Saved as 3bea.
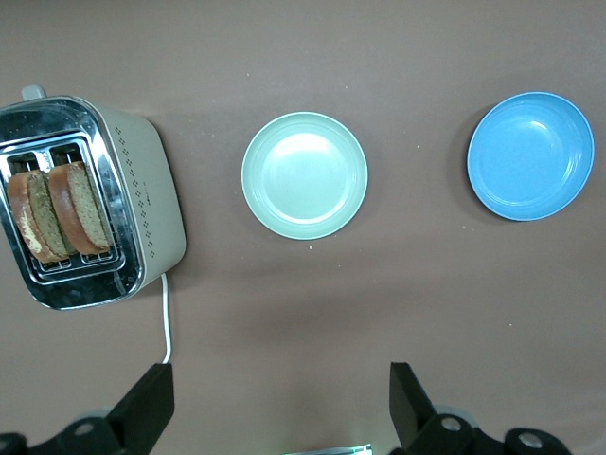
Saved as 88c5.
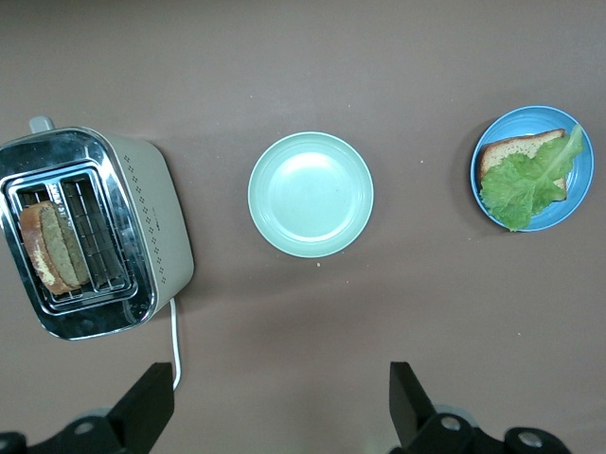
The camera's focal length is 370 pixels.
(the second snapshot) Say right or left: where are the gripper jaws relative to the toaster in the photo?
Right
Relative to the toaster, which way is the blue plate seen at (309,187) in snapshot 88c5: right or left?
Right
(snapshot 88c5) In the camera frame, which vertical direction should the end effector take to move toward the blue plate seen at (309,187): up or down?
Up
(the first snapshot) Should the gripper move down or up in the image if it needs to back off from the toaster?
Down
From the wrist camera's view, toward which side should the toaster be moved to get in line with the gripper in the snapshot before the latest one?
Right
